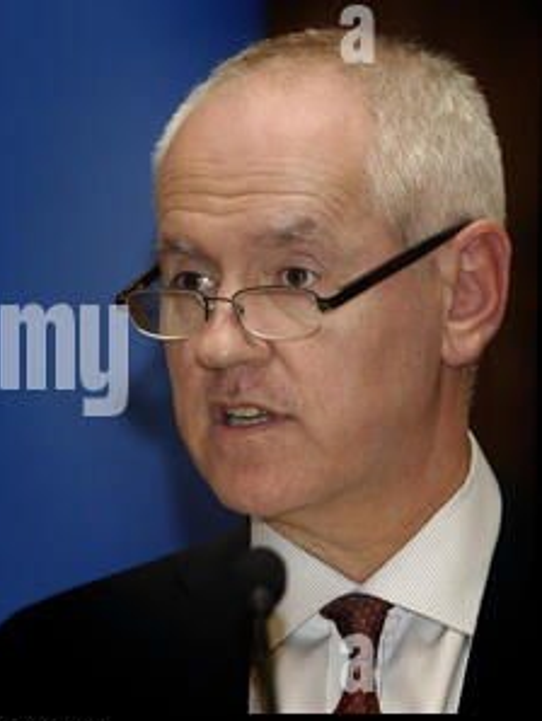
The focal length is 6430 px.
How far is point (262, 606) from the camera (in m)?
2.99
